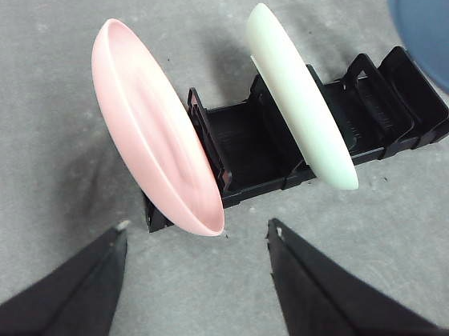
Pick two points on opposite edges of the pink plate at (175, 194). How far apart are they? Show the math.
True size ≈ 16.1 cm
Edge pixels: (101, 29), (203, 234)
Apparent size = √((203 - 101)² + (234 - 29)²) = 229 px
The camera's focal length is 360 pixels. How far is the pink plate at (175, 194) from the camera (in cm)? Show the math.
Depth = focal length × true size / apparent size = 360 × 16.1 / 229 = 25.3 cm
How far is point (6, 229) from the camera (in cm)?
35.0
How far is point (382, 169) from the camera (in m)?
0.45
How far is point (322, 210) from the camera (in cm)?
41.4
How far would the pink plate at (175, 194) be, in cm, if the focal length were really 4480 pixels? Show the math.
Depth = focal length × true size / apparent size = 4480 × 16.1 / 229 = 315.0 cm
